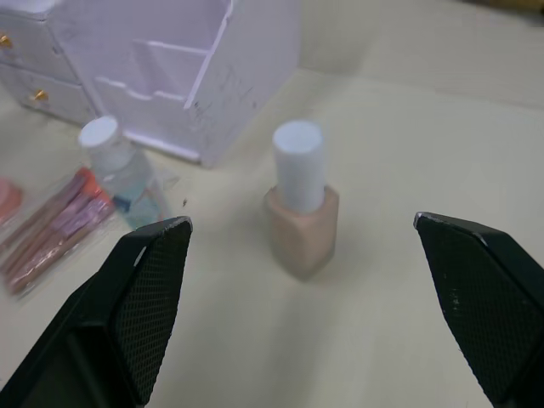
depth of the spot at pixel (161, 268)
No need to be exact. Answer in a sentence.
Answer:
The distance between the camera and the spot at pixel (161, 268) comes out to 0.08 meters.
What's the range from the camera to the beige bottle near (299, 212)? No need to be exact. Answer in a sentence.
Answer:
The distance between the lens and the beige bottle near (299, 212) is 0.18 meters.
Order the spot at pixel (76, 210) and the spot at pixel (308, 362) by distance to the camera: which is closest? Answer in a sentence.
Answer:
Measured from the camera, the closer of the spot at pixel (76, 210) and the spot at pixel (308, 362) is the spot at pixel (308, 362).
